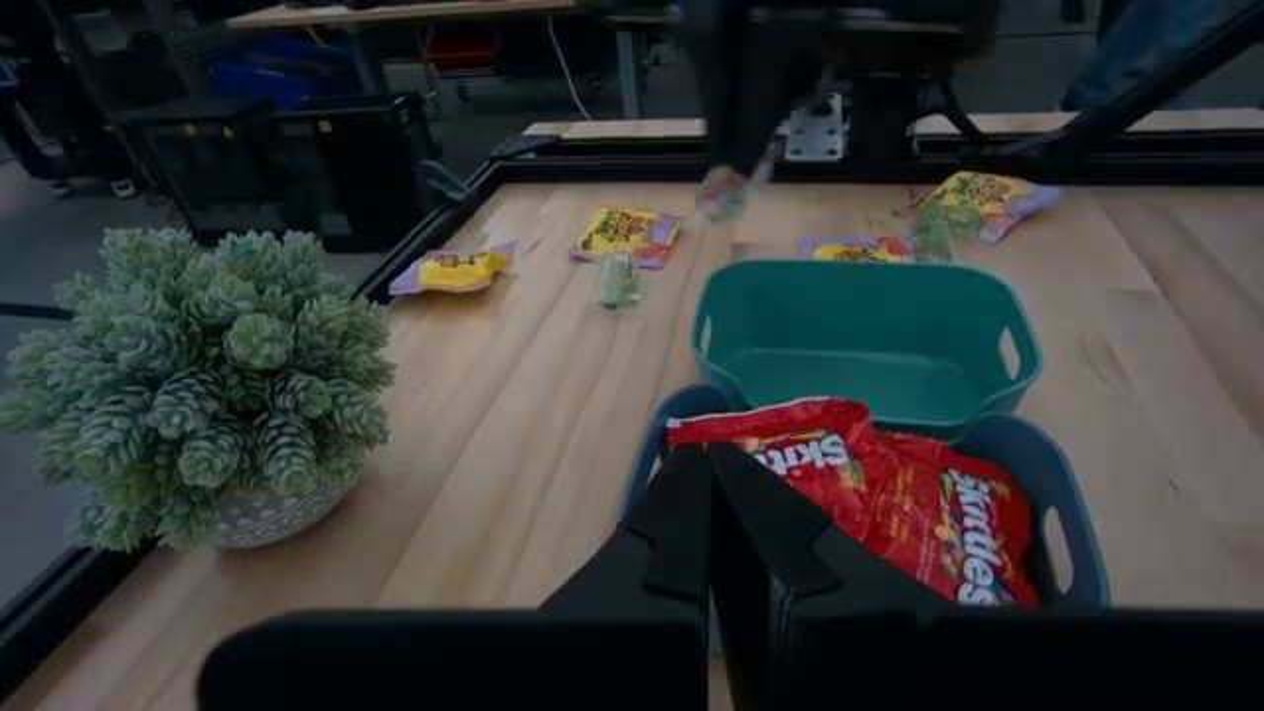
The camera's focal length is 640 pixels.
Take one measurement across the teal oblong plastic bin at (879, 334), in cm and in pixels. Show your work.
True span ≈ 16.7 cm
Edges: (698, 310), (1039, 367)
Span in the image = √((1039 − 698)² + (367 − 310)²) = 346 px
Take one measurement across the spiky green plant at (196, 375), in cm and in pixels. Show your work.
True span ≈ 12.8 cm
Edges: (196, 247), (196, 542)
Span in the image = 542 − 247 = 295 px
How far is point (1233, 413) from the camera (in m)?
0.317
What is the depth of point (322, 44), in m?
3.024
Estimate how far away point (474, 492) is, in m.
0.323
